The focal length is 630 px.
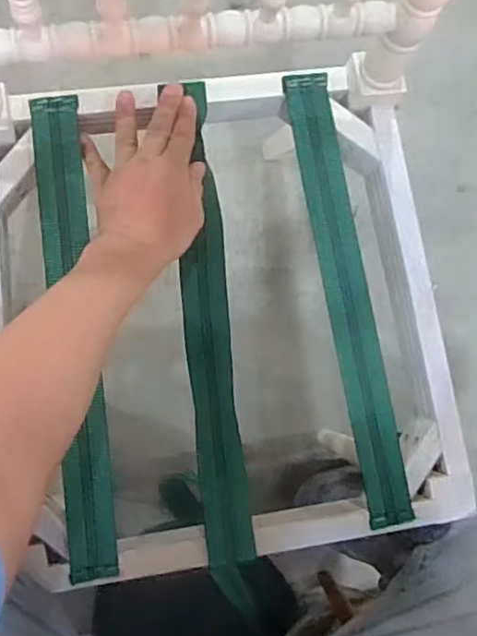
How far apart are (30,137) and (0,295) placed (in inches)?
6.07

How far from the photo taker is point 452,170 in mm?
1128

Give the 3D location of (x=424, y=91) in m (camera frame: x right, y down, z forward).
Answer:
(0.322, -0.390, 1.114)

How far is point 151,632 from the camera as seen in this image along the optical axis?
0.899 meters

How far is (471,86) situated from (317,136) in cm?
60.6

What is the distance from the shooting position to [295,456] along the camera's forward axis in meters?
1.047

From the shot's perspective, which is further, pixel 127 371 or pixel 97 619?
pixel 127 371

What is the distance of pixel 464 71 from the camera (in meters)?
1.096

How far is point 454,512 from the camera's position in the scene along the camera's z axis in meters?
0.622

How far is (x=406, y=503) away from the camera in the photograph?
0.615m

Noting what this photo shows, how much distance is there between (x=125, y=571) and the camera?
1.856ft

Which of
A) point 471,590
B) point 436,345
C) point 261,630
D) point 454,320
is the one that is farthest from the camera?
point 454,320

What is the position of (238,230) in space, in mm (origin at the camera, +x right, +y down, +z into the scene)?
(0, -148, 1069)

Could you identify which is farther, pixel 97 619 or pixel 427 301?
pixel 97 619

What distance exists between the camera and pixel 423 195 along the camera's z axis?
3.794 feet

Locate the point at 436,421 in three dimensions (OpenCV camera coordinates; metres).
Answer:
(0.198, 0.103, 0.629)

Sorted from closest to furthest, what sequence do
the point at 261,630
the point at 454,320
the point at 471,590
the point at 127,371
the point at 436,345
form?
1. the point at 471,590
2. the point at 436,345
3. the point at 261,630
4. the point at 127,371
5. the point at 454,320

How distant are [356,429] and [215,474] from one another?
0.147m

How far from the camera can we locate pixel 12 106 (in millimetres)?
589

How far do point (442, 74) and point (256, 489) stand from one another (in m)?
0.771

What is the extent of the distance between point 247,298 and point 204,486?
1.673 feet

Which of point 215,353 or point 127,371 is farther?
point 127,371

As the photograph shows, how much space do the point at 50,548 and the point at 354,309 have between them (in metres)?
0.370
